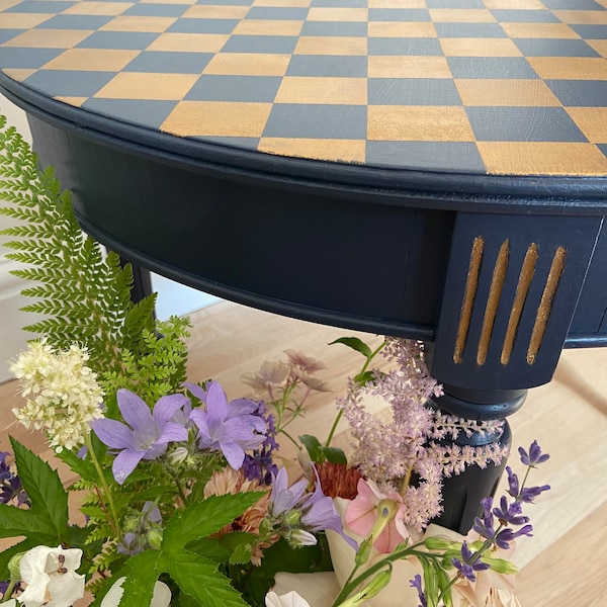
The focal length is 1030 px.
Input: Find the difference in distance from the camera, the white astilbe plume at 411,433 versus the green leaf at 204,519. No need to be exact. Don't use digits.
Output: twelve centimetres
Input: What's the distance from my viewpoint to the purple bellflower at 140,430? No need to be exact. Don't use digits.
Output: forty-four centimetres
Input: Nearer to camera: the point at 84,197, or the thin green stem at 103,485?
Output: the thin green stem at 103,485
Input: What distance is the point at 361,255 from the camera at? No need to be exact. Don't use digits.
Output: fifty-one centimetres
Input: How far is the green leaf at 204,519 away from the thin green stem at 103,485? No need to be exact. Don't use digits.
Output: five centimetres
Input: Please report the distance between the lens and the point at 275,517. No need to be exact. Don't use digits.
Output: forty-nine centimetres
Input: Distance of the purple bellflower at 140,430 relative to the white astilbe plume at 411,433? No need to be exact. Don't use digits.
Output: seventeen centimetres
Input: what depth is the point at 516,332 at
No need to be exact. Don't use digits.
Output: fifty-one centimetres
